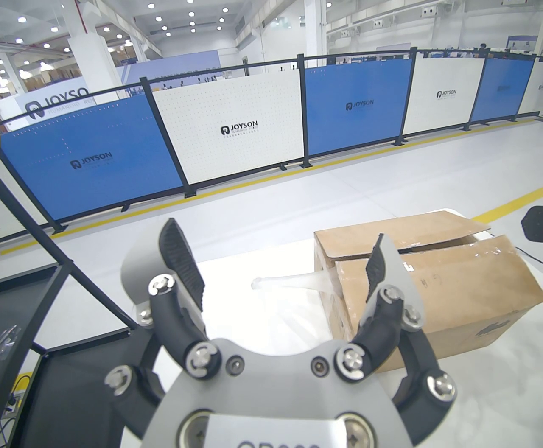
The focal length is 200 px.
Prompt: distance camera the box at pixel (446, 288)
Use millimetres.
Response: Roughly 291 millimetres

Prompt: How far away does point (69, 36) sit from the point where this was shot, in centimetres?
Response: Roughly 326.2 centimetres

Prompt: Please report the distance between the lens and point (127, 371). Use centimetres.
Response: Roughly 6.3 centimetres

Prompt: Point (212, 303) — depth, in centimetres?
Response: Roughly 51.9 centimetres

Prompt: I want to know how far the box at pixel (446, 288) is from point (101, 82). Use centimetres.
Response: Roughly 579.4 centimetres

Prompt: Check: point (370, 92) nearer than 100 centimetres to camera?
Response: No

